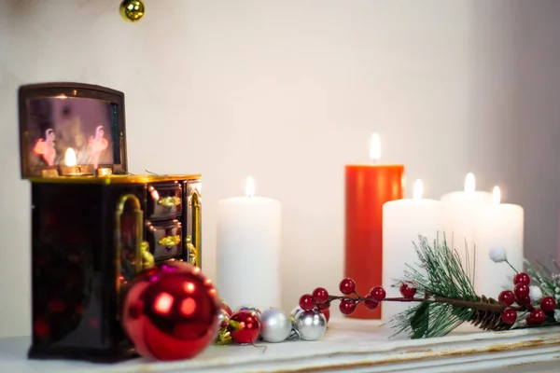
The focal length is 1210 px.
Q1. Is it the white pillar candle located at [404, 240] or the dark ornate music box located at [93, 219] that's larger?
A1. the dark ornate music box

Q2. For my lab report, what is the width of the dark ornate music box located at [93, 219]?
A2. about 146 millimetres

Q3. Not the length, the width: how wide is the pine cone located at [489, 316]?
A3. about 39 millimetres

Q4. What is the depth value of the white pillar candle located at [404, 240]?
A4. about 1212 millimetres

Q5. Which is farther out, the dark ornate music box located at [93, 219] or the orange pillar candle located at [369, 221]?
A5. the orange pillar candle

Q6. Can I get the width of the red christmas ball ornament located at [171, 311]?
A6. about 83 millimetres

